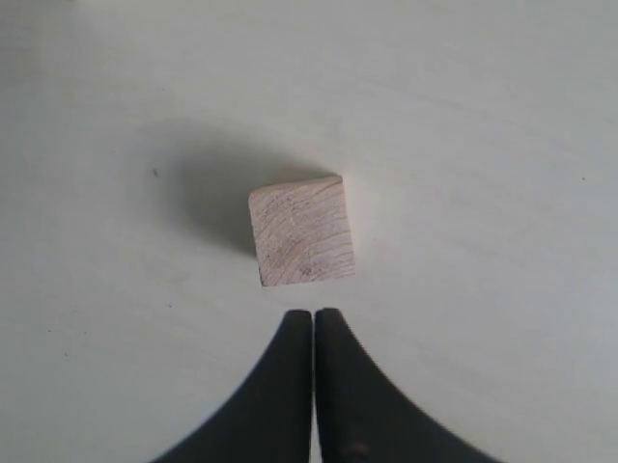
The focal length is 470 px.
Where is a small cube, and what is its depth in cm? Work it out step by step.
Position in the image: (299, 219)
Opposite edges: (294, 182), (309, 281)
Size in the image = √((309 − 294)² + (281 − 182)²) = 100 px
Actual size ≈ 4.1 cm
Distance = focal length × actual size / size in the image = 470 × 4.1 / 100 = 19.3 cm
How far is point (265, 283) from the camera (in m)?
0.193
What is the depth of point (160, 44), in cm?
22.4
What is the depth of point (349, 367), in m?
0.088
